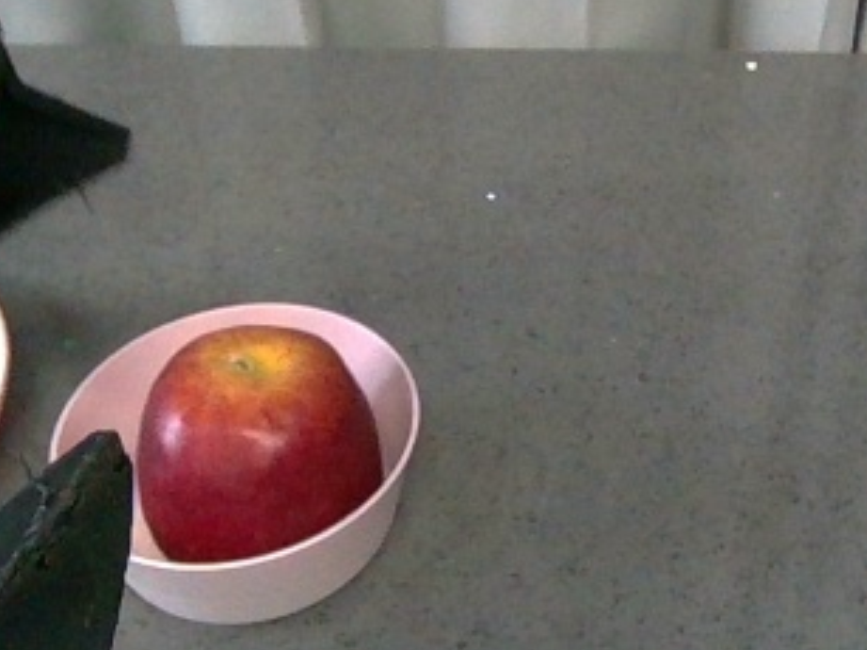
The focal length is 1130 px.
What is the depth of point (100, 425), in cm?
40.0
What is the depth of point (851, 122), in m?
0.660
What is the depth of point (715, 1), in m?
0.715
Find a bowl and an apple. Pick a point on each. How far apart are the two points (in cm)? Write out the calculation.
Bowl: pixel (286, 580), depth ~ 35.1 cm
Apple: pixel (261, 453), depth ~ 33.8 cm
Gap across the image ~ 4.3 cm
Depth gap = 35.1 - 33.8 = 1.3 cm
Total distance = sqrt(gap across the image**2 + depth gap**2) = sqrt(4.3**2 + 1.3**2) = 4.5 cm
